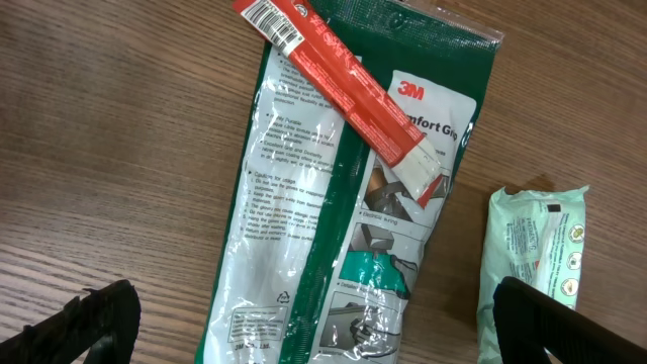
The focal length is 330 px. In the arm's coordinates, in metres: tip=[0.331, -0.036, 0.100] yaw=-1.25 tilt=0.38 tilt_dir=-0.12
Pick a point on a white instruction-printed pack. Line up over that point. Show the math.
White instruction-printed pack: at (331, 226)
Spot straight below the gripper: (294, 220)
Offset right in the picture ≈ 0.022 m
Offset up in the picture ≈ -0.005 m
Picture right, in the arm's axes = (cos(yaw), sin(yaw)) = (cos(-1.25), sin(-1.25)) = (0.315, -0.949)
Picture up, in the arm's axes = (-sin(yaw), cos(yaw)) = (0.949, 0.315)
Move = offset right * picture right + offset up * picture up = 0.022 * (0.315, -0.949) + (-0.005) * (0.949, 0.315) = (0.002, -0.022) m
Target = tip + move = (0.331, -0.036) + (0.002, -0.022) = (0.333, -0.058) m
Length of the move = sqrt(0.002^2 + (-0.022)^2) = 0.022 m
Lined up before the move (within 0.02 m)? 0.022 >= 0.02, so no
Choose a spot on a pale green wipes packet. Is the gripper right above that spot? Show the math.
Pale green wipes packet: at (533, 248)
Spot straight below the gripper: (294, 220)
Offset right in the picture ≈ 0.150 m
Offset up in the picture ≈ -0.019 m
Picture right, in the arm's axes = (cos(yaw), sin(yaw)) = (cos(-1.25), sin(-1.25)) = (0.315, -0.949)
Picture up, in the arm's axes = (-sin(yaw), cos(yaw)) = (0.949, 0.315)
Move = offset right * picture right + offset up * picture up = 0.150 * (0.315, -0.949) + (-0.019) * (0.949, 0.315) = (0.029, -0.148) m
Target = tip + move = (0.331, -0.036) + (0.029, -0.148) = (0.360, -0.184) m
Length of the move = sqrt(0.029^2 + (-0.148)^2) = 0.151 m
Lined up (within 0.02 m)? 0.151 >= 0.02, so no
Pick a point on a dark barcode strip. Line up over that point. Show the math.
Dark barcode strip: at (264, 15)
Spot straight below the gripper: (294, 220)
Offset right in the picture ≈ -0.016 m
Offset up in the picture ≈ 0.111 m
Picture right, in the arm's axes = (cos(yaw), sin(yaw)) = (cos(-1.25), sin(-1.25)) = (0.315, -0.949)
Picture up, in the arm's axes = (-sin(yaw), cos(yaw)) = (0.949, 0.315)
Move = offset right * picture right + offset up * picture up = -0.016 * (0.315, -0.949) + 0.111 * (0.949, 0.315) = (0.100, 0.050) m
Target = tip + move = (0.331, -0.036) + (0.100, 0.050) = (0.431, 0.014) m
Length of the move = sqrt(0.100^2 + 0.050^2) = 0.112 m
Lined up before the move (within 0.02 m)? 0.112 >= 0.02, so no
